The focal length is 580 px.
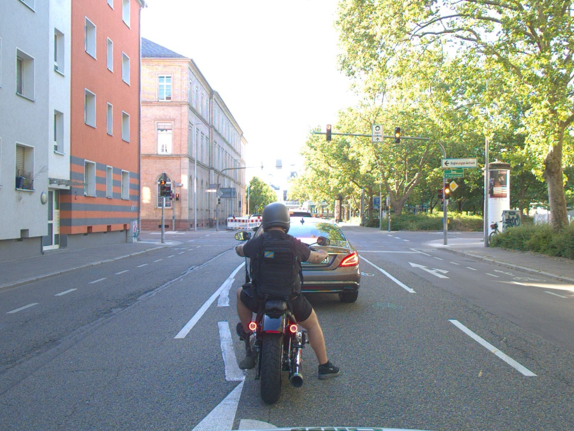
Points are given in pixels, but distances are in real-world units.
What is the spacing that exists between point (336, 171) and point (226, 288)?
62.7m

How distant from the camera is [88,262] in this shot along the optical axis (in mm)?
18238

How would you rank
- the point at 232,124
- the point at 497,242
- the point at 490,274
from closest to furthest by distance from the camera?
1. the point at 490,274
2. the point at 497,242
3. the point at 232,124

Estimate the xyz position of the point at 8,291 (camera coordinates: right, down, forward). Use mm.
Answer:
(-5741, 1497, 12132)

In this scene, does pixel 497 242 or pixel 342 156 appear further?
pixel 342 156

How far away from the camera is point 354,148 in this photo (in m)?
57.9

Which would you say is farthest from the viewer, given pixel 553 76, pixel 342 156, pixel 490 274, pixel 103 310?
pixel 342 156

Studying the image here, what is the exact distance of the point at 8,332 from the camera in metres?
7.90

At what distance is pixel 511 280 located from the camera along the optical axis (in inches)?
561

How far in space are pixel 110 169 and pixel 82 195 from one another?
4.06 metres

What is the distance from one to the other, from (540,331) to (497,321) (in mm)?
790

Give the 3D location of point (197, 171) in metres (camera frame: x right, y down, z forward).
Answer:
(-8.21, -3.83, 53.60)

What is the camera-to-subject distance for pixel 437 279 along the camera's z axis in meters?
13.9

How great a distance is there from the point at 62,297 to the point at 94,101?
15.4m

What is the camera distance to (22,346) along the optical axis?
7.11 metres

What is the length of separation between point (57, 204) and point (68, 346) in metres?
16.0

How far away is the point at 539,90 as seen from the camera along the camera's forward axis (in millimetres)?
18410

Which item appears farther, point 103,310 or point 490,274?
point 490,274

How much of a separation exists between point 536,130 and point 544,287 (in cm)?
925

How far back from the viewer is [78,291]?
12005 millimetres

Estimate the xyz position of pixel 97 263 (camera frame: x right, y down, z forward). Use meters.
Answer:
(-5.84, 1.40, 18.03)

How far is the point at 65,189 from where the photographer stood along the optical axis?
21.6 metres

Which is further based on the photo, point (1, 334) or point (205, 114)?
point (205, 114)
